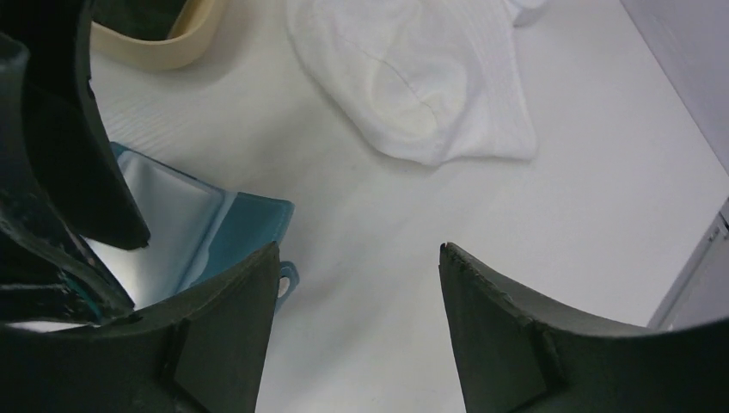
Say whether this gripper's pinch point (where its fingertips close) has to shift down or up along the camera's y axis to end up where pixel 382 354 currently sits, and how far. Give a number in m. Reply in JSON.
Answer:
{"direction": "down", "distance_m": 0.096}

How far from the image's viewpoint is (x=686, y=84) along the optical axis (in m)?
0.45

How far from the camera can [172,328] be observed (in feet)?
0.22

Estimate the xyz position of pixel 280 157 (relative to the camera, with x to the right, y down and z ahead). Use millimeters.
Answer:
(-61, -38, 276)

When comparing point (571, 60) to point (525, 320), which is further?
point (571, 60)

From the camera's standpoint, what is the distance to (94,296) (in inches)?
5.31

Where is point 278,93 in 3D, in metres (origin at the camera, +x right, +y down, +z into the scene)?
(-0.064, -0.087, 0.281)

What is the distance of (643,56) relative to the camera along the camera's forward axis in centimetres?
42.8

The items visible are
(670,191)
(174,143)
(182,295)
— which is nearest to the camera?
(182,295)

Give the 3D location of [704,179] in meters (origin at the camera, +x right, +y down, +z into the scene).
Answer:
(0.410, -0.034, 0.442)

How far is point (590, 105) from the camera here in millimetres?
391

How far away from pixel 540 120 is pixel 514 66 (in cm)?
6.3

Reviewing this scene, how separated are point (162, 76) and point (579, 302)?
16.02 inches

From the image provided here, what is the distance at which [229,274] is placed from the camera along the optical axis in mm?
107

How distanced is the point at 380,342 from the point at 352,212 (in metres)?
0.10

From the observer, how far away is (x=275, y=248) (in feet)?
0.46

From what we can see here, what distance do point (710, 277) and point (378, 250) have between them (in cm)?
45.5

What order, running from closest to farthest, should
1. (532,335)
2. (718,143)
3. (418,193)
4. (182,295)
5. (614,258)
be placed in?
(532,335), (182,295), (418,193), (614,258), (718,143)

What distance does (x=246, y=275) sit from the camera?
10.6 cm

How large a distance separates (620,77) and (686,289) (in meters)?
0.26

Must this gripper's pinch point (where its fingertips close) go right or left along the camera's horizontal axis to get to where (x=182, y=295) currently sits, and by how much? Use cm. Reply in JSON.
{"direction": "left", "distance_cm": 4.4}

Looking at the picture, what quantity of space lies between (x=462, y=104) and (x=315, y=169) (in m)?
0.12

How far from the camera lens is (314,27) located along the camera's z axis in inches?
10.32

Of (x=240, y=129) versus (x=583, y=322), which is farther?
(x=240, y=129)

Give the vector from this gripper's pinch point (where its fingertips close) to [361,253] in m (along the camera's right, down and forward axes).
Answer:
(0.001, 0.019, 0.140)

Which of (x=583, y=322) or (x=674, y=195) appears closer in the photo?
(x=583, y=322)

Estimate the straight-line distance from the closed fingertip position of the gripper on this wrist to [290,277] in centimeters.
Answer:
13.0
